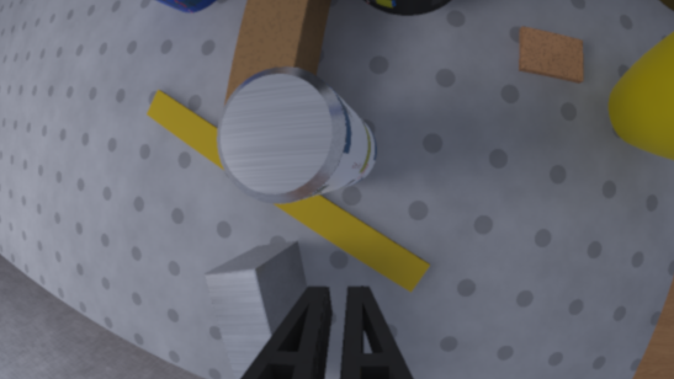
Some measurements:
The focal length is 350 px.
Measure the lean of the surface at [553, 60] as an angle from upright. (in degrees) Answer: 90°
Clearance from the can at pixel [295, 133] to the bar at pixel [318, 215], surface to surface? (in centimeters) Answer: 1cm
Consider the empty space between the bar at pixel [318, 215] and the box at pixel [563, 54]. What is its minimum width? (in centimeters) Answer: 16cm
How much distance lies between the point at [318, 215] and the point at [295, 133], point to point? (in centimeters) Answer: 14cm
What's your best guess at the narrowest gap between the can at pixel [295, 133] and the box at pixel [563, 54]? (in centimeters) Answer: 12cm
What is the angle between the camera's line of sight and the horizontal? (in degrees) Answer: 78°
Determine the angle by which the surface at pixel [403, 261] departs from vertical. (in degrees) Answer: 90°
